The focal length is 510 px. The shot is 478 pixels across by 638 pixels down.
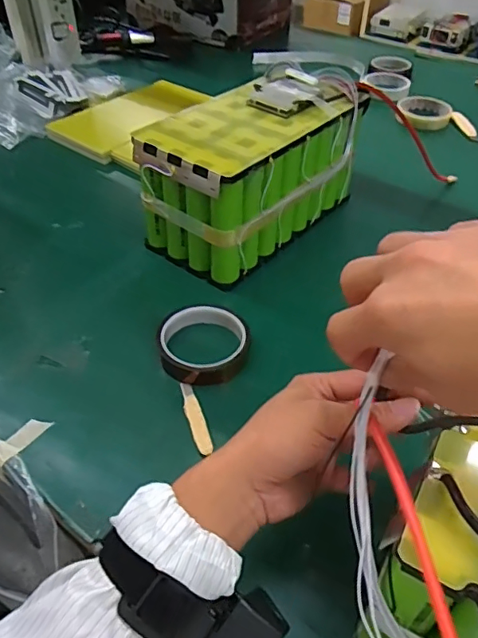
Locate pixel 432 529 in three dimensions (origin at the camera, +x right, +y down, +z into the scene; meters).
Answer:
(0.090, 0.098, 0.238)

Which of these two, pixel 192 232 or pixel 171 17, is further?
pixel 171 17

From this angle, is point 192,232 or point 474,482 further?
point 192,232

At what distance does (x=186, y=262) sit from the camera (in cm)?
61.1

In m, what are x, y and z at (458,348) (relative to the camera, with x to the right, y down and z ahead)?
(0.084, 0.011, 0.196)

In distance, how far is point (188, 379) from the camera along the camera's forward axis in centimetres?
48.9

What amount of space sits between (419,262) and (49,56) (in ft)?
3.32

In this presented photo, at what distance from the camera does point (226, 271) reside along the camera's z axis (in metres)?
0.57

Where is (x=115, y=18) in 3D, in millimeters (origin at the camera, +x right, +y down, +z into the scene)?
(-294, -716, 1222)

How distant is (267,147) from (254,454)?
13.62 inches

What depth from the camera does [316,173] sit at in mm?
617

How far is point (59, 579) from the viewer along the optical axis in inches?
11.73

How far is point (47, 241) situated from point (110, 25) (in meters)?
0.82

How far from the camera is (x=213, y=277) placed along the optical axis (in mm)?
582

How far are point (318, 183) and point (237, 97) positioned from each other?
0.475 ft

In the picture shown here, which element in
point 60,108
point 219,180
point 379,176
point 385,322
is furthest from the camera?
point 60,108

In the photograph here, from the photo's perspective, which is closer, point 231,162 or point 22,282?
point 231,162

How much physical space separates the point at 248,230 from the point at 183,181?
8.7cm

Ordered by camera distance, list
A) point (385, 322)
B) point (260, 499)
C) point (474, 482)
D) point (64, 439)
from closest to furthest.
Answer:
point (385, 322) < point (474, 482) < point (260, 499) < point (64, 439)

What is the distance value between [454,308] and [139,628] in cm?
23.1

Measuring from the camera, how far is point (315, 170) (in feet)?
2.02

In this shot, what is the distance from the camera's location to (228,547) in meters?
0.29

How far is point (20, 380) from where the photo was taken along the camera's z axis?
0.48m
